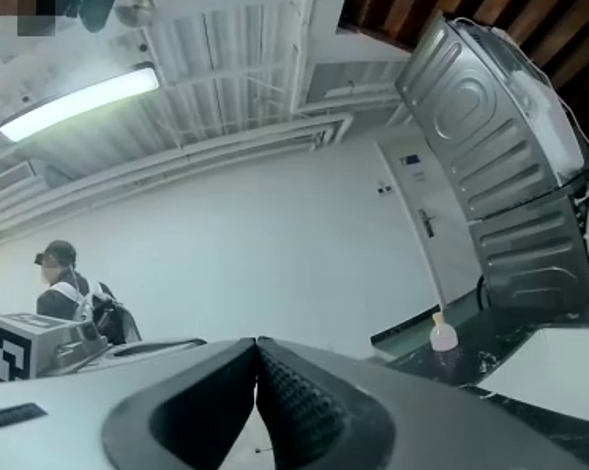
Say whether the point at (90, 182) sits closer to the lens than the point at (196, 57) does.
no

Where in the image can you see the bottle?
(444, 336)

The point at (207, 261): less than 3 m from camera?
yes

